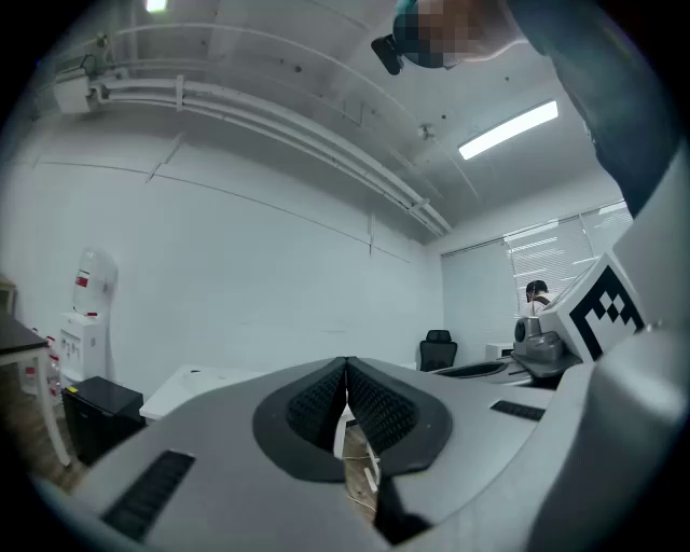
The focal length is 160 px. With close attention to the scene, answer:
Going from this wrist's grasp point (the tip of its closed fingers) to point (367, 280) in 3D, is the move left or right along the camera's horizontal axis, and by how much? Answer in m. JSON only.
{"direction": "right", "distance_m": 0.235}

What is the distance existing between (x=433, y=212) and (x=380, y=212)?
0.755 meters

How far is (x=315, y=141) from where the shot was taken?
126.7 centimetres

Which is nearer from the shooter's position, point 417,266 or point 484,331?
point 484,331

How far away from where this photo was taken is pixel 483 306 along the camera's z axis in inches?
69.37

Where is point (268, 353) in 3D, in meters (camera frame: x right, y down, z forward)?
(-0.615, 0.617, 1.165)

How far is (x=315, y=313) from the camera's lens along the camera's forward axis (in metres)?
1.439

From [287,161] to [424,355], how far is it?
9.567ft

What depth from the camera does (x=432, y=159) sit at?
2031mm

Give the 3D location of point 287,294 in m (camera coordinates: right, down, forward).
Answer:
(-0.496, 0.158, 1.334)

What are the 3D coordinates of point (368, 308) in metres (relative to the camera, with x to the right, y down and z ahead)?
(0.249, 0.360, 1.765)

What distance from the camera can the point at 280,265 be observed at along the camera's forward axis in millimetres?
1346

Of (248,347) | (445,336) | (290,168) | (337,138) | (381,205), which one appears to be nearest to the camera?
(248,347)

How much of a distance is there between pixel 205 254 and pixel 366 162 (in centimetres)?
167.5

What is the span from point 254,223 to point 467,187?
3.178m

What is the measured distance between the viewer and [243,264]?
3.870ft

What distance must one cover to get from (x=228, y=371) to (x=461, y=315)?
8.614 feet

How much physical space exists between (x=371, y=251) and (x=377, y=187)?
770 mm

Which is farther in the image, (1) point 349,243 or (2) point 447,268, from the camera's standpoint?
(2) point 447,268

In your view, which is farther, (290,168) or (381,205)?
(381,205)

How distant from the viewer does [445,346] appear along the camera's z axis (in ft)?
6.035

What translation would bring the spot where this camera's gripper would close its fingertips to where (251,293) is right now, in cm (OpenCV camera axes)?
(-75.2, 8.5, 107.2)

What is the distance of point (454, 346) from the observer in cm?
179.8

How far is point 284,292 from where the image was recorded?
4.339ft

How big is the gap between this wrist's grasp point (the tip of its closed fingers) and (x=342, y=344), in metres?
1.538

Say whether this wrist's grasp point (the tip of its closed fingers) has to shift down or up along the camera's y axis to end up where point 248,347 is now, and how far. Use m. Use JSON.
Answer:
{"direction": "down", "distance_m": 0.499}

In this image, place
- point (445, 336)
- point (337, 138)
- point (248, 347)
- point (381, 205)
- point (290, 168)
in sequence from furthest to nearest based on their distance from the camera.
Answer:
point (381, 205), point (445, 336), point (290, 168), point (337, 138), point (248, 347)
